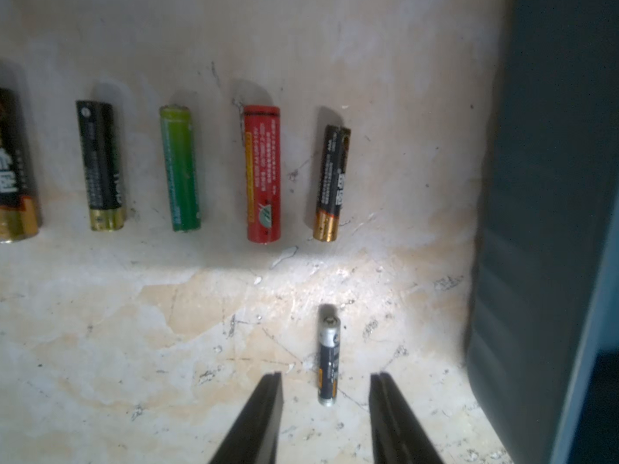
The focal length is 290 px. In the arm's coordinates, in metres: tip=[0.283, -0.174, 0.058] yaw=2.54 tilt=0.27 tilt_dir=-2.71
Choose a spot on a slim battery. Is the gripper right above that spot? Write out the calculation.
Slim battery: at (329, 352)
Spot straight below the gripper: (321, 315)
Error right in the image ≈ 0.003 m
Error up in the image ≈ -0.015 m
Image right, in the arm's axes = (cos(yaw), sin(yaw)) = (cos(2.54), sin(2.54)) = (-0.824, 0.566)
Image up, in the arm's axes = (-sin(yaw), cos(yaw)) = (-0.566, -0.824)
Move = error right × image right + error up × image up = 0.003 × (-0.824, 0.566) + (-0.015) × (-0.566, -0.824) = (0.006, 0.014) m
Target = tip + move = (0.283, -0.174) + (0.006, 0.014) = (0.289, -0.160) m
Length of the move = √(0.006² + 0.014²) = 0.015 m
Lined up (within 0.02 m)? 0.015 < 0.02, so yes
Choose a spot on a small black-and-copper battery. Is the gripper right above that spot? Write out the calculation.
Small black-and-copper battery: at (332, 182)
Spot straight below the gripper: (321, 315)
Error right in the image ≈ 0.004 m
Error up in the image ≈ 0.057 m
Image right, in the arm's axes = (cos(yaw), sin(yaw)) = (cos(2.54), sin(2.54)) = (-0.824, 0.566)
Image up, in the arm's axes = (-sin(yaw), cos(yaw)) = (-0.566, -0.824)
Move = error right × image right + error up × image up = 0.004 × (-0.824, 0.566) + 0.057 × (-0.566, -0.824) = (-0.036, -0.045) m
Target = tip + move = (0.283, -0.174) + (-0.036, -0.045) = (0.247, -0.219) m
Length of the move = √((-0.036)² + (-0.045)²) = 0.058 m
Lined up (within 0.02 m)? 0.058 ≥ 0.02, so no
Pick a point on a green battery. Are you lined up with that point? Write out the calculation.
Green battery: at (180, 169)
Spot straight below the gripper: (321, 315)
Error right in the image ≈ -0.051 m
Error up in the image ≈ 0.063 m
Image right, in the arm's axes = (cos(yaw), sin(yaw)) = (cos(2.54), sin(2.54)) = (-0.824, 0.566)
Image up, in the arm's axes = (-sin(yaw), cos(yaw)) = (-0.566, -0.824)
Move = error right × image right + error up × image up = -0.051 × (-0.824, 0.566) + 0.063 × (-0.566, -0.824) = (0.006, -0.081) m
Target = tip + move = (0.283, -0.174) + (0.006, -0.081) = (0.289, -0.255) m
Length of the move = √(0.006² + (-0.081)²) = 0.081 m
Lined up (within 0.02 m)? 0.081 ≥ 0.02, so no
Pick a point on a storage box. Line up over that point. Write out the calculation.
Storage box: at (582, 186)
Spot straight below the gripper: (321, 315)
Error right in the image ≈ 0.062 m
Error up in the image ≈ 0.062 m
Image right, in the arm's axes = (cos(yaw), sin(yaw)) = (cos(2.54), sin(2.54)) = (-0.824, 0.566)
Image up, in the arm's axes = (-sin(yaw), cos(yaw)) = (-0.566, -0.824)
Move = error right × image right + error up × image up = 0.062 × (-0.824, 0.566) + 0.062 × (-0.566, -0.824) = (-0.086, -0.016) m
Target = tip + move = (0.283, -0.174) + (-0.086, -0.016) = (0.197, -0.190) m
Length of the move = √((-0.086)² + (-0.016)²) = 0.087 m
Lined up to begin with (within 0.02 m)? 0.087 ≥ 0.02, so no
